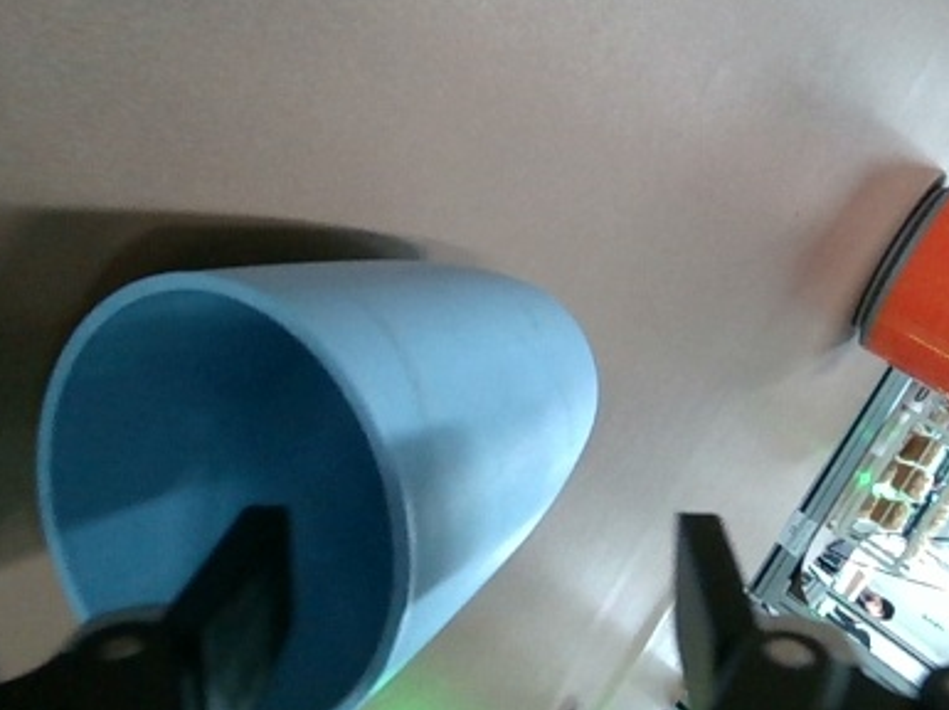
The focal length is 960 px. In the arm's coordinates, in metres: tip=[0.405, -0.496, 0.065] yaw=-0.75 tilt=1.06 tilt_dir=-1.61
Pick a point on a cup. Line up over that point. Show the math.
Cup: at (439, 393)
Spot straight below the gripper: (468, 576)
Offset right in the picture ~ 0.012 m, ignoring height (the point only appears left of the landing spot because of the viewpoint)
Offset up in the picture ~ 0.030 m
Picture right, in the arm's axes = (cos(yaw), sin(yaw)) = (cos(-0.75), sin(-0.75)) = (0.732, -0.682)
Picture up, in the arm's axes = (-sin(yaw), cos(yaw)) = (0.682, 0.732)
Move = offset right * picture right + offset up * picture up = 0.012 * (0.732, -0.682) + 0.030 * (0.682, 0.732) = (0.029, 0.014) m
New position = tip + move = (0.405, -0.496) + (0.029, 0.014) = (0.434, -0.482) m
Length of the move = sqrt(0.029**2 + 0.014**2) = 0.032 m
Lined up before moving (within 0.02 m)? 0.032 >= 0.02, so no
